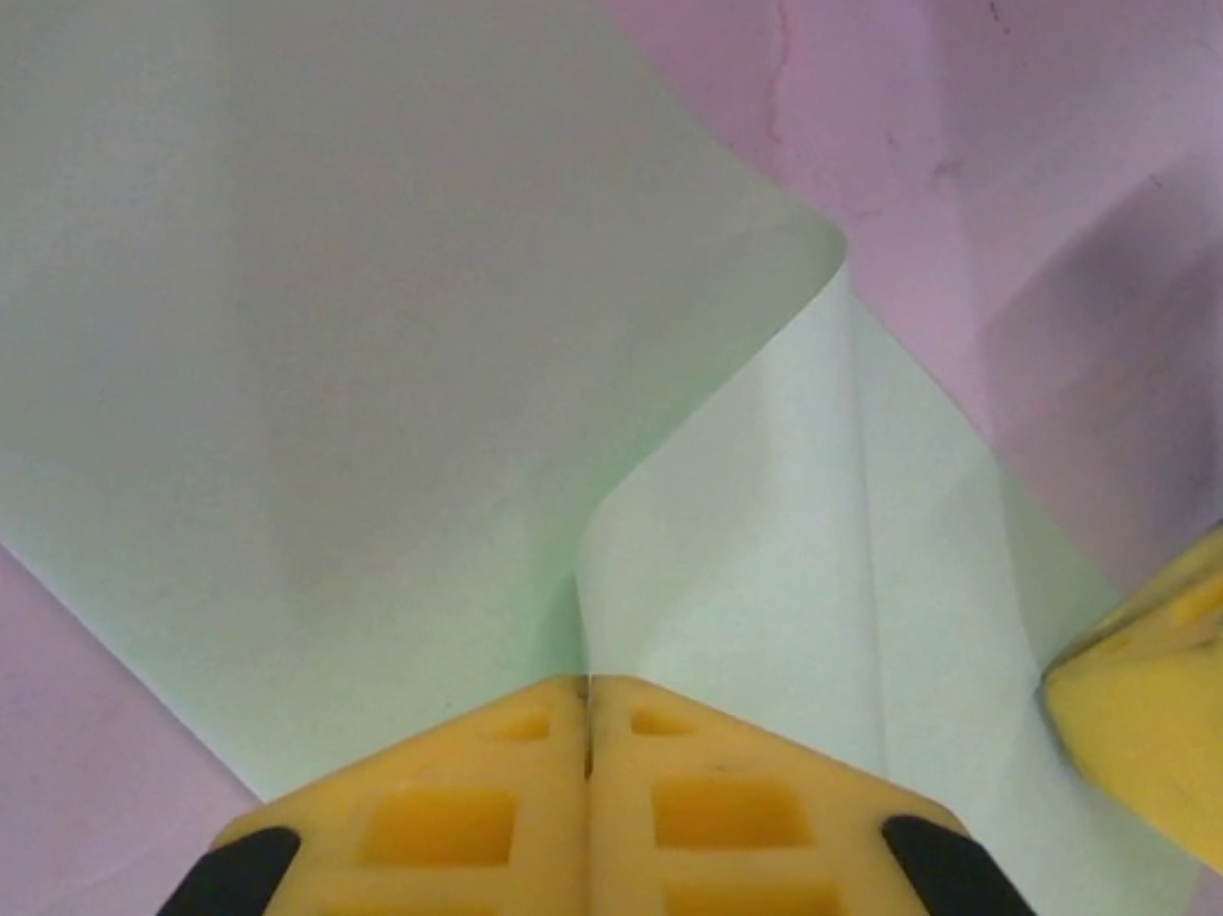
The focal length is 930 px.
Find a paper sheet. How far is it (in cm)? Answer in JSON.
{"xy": [277, 252], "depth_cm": 10.8}
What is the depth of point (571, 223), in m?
0.122
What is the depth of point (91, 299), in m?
0.100
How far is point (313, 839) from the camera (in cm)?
6.2
